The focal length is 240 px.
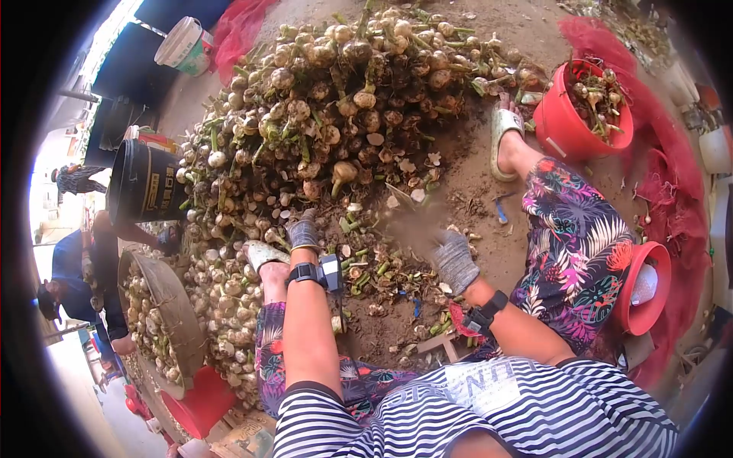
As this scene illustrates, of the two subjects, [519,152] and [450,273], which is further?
[519,152]

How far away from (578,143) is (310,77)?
0.668m

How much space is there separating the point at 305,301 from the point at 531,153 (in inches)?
21.69

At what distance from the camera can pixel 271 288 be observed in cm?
59.4

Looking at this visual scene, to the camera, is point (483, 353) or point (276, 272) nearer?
point (483, 353)

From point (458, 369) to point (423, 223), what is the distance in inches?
15.96

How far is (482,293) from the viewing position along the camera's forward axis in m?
0.325

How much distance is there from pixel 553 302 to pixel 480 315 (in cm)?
11.8

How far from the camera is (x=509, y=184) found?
0.595 metres

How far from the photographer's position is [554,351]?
0.247 metres

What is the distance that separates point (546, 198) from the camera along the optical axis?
1.165 feet

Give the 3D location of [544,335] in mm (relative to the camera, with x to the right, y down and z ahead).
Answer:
(226, 144, 264)

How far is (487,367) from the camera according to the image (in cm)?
25.8

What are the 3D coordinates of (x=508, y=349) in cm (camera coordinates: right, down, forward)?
(18.4, 17.3, 29.3)

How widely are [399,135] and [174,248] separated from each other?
1172mm

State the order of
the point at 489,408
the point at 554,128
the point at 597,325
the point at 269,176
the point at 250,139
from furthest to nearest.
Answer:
the point at 269,176, the point at 250,139, the point at 554,128, the point at 597,325, the point at 489,408

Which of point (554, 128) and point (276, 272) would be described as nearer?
point (554, 128)

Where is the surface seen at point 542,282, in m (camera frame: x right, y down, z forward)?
(0.249, 0.074, 0.314)

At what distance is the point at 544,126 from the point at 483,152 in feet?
0.663

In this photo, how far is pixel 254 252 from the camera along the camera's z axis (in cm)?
64.0

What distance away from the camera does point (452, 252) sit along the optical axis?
34.0cm

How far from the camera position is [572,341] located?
0.821 ft

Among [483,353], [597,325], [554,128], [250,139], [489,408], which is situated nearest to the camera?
[489,408]
